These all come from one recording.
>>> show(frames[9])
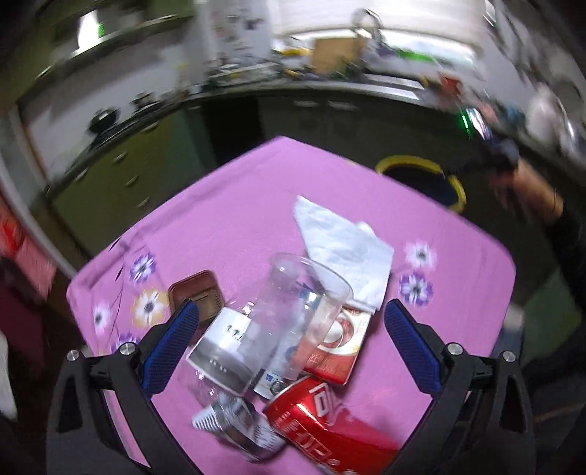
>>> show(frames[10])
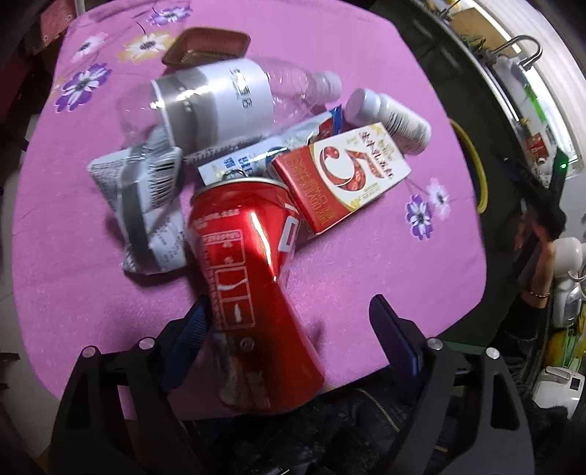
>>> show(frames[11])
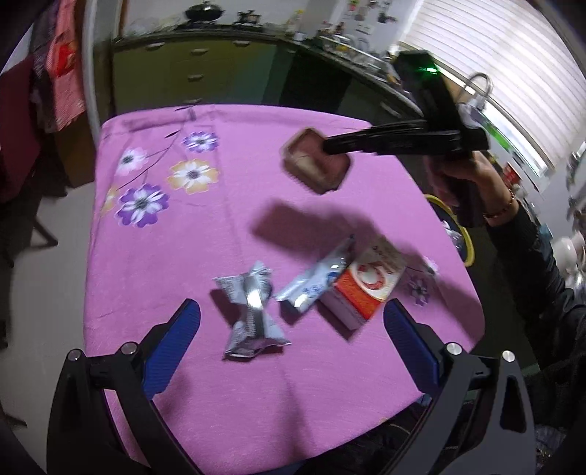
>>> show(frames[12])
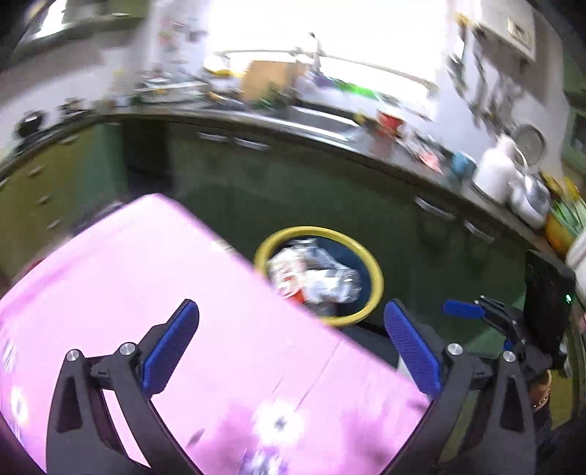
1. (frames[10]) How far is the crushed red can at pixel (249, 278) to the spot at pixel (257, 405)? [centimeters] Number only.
5.7
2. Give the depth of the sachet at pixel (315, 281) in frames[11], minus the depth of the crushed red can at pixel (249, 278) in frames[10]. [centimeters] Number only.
13.8
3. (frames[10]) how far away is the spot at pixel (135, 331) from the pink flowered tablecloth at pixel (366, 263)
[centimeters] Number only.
18.4
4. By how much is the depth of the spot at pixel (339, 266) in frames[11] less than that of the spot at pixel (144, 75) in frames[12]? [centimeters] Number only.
91.8
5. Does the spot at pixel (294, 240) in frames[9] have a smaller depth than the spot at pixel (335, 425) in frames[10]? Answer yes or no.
no
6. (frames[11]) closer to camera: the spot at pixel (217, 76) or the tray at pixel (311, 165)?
tray at pixel (311, 165)
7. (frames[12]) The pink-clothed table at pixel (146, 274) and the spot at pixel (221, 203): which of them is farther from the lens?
spot at pixel (221, 203)
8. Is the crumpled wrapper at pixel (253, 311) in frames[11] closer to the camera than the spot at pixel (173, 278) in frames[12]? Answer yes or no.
yes
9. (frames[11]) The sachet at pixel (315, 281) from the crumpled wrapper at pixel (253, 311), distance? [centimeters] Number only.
7.4
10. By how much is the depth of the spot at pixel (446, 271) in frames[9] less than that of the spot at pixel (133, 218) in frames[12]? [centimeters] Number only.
8.0
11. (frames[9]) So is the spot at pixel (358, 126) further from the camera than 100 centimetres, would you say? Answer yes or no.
no
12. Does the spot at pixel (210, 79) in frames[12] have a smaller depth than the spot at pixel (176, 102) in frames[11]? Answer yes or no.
yes
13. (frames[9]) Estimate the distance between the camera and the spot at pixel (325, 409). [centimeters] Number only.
12.3
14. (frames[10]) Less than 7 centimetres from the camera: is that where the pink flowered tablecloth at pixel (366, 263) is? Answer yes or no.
no
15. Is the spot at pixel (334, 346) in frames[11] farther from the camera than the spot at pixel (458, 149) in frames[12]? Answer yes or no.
no
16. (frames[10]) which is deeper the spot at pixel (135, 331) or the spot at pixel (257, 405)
spot at pixel (135, 331)
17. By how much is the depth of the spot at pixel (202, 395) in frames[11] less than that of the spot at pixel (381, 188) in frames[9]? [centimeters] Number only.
22.8
